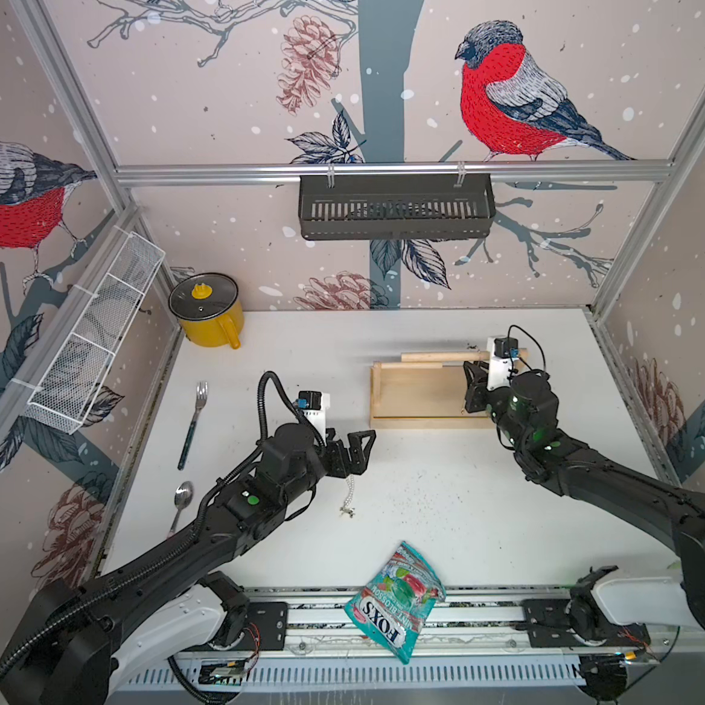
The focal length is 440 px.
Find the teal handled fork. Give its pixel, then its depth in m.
(202, 390), 1.055 m
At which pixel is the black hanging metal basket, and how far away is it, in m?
(358, 206), 1.077 m
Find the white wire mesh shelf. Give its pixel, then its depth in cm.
(66, 392), 80.1 cm
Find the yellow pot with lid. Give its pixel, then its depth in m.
(209, 308), 1.081 m
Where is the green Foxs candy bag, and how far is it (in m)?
(393, 609), 0.727 m
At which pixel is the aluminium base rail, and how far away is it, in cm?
(318, 621), 76.6 cm
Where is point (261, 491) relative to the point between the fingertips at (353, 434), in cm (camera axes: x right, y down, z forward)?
-12.8, 4.7, -17.7
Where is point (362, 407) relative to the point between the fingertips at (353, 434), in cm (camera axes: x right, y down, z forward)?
1.5, -2.0, 22.6
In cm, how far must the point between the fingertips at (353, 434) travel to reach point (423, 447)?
23.4
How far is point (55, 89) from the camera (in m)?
0.79
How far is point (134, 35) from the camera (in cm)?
77.0
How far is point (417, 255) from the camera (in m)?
1.15
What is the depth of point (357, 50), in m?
0.80
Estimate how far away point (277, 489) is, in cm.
60.8
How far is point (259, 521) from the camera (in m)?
0.57
